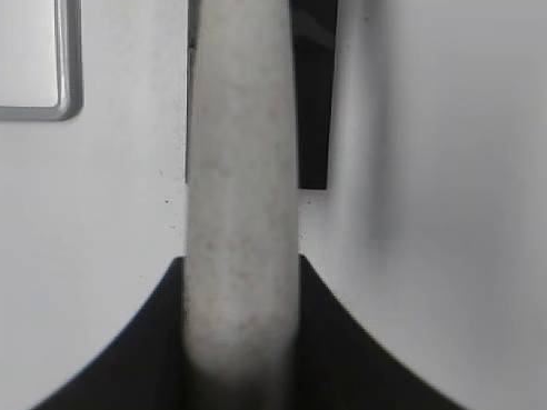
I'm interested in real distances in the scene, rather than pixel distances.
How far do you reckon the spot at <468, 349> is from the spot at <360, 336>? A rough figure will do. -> About 0.26 m, straight-line.
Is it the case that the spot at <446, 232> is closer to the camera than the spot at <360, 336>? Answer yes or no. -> No
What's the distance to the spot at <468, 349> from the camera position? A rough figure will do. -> Looks like 0.32 m.
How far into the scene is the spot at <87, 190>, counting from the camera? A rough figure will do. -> Around 0.31 m.
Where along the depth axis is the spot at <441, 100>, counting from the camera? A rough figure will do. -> It's roughly 0.29 m from the lens.
